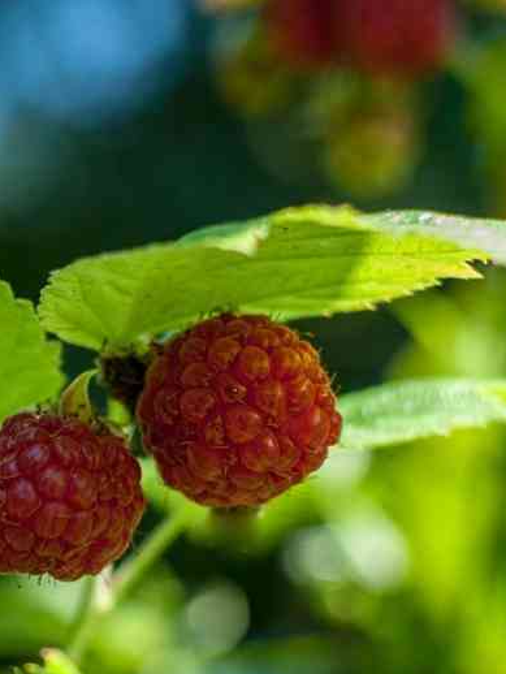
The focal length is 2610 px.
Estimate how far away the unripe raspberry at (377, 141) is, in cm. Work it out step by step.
Endpoints: (372, 85), (372, 198)
True size ≈ 2.1 cm
Size in pixels = 198 - 85 = 113 px
Depth = focal length × true size / size in pixels = 2610 × 2.1 / 113 = 48.5 cm
